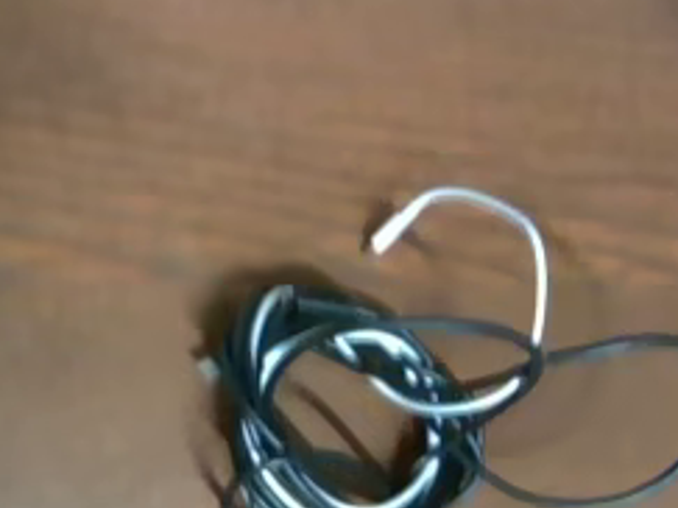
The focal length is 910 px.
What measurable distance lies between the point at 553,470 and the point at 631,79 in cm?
20.7

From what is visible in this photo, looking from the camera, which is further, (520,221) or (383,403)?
(520,221)

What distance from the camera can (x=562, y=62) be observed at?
0.50 meters

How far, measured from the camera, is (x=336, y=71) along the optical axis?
0.44 metres

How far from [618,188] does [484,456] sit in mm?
158

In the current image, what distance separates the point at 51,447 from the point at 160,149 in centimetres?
13.8

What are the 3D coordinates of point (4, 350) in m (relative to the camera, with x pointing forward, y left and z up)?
(0.351, 0.136, -0.039)

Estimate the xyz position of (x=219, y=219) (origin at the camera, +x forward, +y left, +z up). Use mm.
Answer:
(404, 54, 15)

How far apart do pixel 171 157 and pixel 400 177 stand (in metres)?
0.11

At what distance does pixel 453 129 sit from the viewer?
1.527 ft

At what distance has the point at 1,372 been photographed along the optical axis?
0.35m

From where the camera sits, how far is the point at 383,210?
44.1cm

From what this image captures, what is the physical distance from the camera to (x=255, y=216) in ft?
1.35

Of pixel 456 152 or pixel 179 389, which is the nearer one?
pixel 179 389

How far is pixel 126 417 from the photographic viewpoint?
36.9cm

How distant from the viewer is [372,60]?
453 mm

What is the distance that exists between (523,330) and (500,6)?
0.531 ft

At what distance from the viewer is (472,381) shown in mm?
443

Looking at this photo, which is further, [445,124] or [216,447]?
[445,124]

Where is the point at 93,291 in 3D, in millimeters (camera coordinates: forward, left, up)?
(373, 103, -15)

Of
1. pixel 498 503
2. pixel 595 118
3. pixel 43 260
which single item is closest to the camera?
pixel 43 260

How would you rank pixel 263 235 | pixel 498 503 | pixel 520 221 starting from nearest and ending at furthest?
pixel 263 235
pixel 498 503
pixel 520 221

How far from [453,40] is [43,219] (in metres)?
0.22
